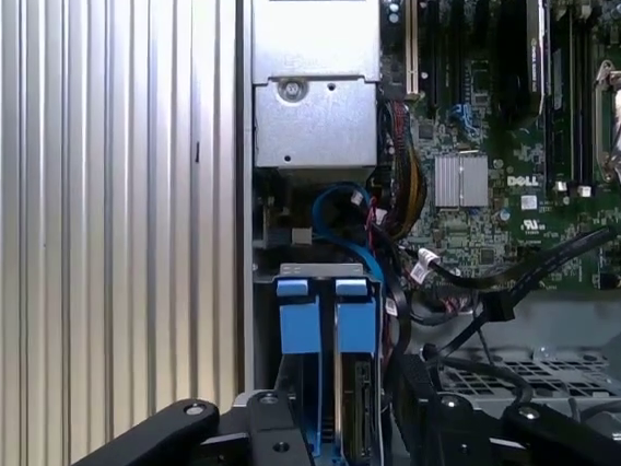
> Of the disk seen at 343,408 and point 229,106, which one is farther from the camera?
point 229,106
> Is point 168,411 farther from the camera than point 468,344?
No.
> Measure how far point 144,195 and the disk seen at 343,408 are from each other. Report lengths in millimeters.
264
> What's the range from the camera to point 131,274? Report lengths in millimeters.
391
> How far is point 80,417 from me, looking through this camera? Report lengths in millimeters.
388
